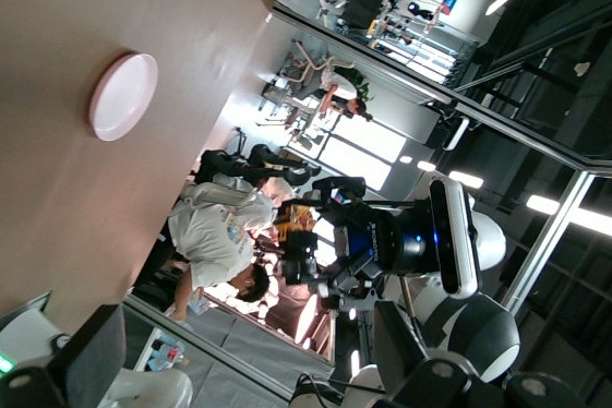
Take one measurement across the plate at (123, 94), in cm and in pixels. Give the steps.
Physical span ≈ 18.1 cm
Opposite edges: (98, 138), (146, 54)
Apparent span = √((146 − 98)² + (138 − 54)²) = 97 px
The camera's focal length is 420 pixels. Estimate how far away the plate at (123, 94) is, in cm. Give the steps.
Distance = focal length × physical span ÷ apparent span = 420 × 18.1 ÷ 97 = 78.4 cm
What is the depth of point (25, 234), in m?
0.737
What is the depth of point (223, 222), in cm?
242.4
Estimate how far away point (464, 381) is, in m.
0.100
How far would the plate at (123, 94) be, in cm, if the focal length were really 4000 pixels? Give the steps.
Distance = focal length × physical span ÷ apparent span = 4000 × 18.1 ÷ 97 = 746.4 cm
